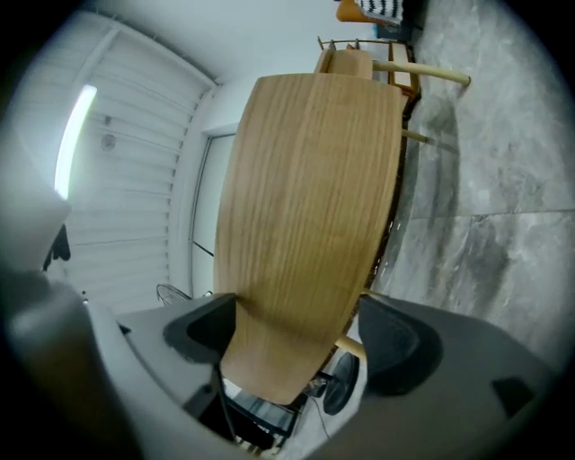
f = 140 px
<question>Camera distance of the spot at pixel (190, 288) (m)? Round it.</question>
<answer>From the lens, the spot at pixel (190, 288) is about 1.9 metres away.</answer>
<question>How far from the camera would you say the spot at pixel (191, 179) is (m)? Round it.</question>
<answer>Seen from the camera, the spot at pixel (191, 179) lies at a depth of 1.8 metres.</answer>
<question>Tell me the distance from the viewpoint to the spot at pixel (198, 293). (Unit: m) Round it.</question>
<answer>From where the picture was taken, the spot at pixel (198, 293) is about 1.8 metres away.</answer>
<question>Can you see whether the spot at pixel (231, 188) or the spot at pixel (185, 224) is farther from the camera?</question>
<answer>Of the pair the spot at pixel (231, 188) and the spot at pixel (185, 224), the one farther out is the spot at pixel (185, 224).</answer>
